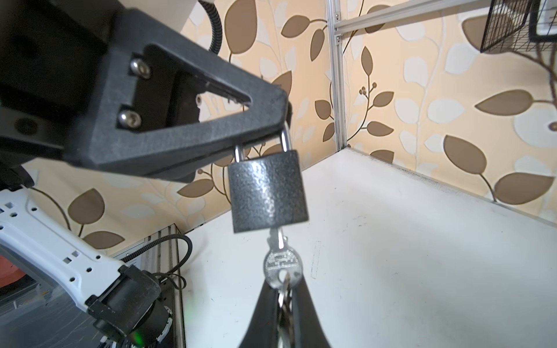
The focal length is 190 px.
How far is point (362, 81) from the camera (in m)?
0.693
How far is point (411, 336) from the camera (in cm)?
30.2
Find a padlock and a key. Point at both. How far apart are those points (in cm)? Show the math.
Padlock: pixel (267, 196), depth ≈ 7.7 cm
Key: pixel (283, 257), depth ≈ 8.6 cm
Gap across the image ≈ 2.7 cm
Depth gap = 8.6 − 7.7 = 0.9 cm
Total distance = √(gap across the image² + depth gap²) = √(2.7² + 0.9²) = 2.8 cm
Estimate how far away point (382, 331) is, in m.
0.314
